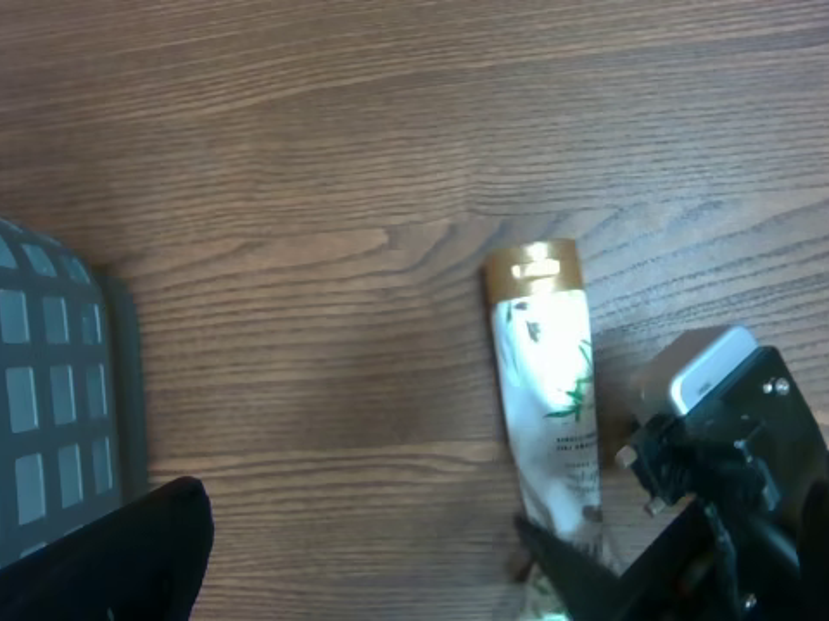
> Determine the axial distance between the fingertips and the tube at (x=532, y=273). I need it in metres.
approximately 0.181 metres
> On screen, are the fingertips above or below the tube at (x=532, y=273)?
below
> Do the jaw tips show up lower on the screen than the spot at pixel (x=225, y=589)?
no
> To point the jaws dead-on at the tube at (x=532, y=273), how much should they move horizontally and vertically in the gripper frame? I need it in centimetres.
1.8 centimetres to the right, 3.0 centimetres down
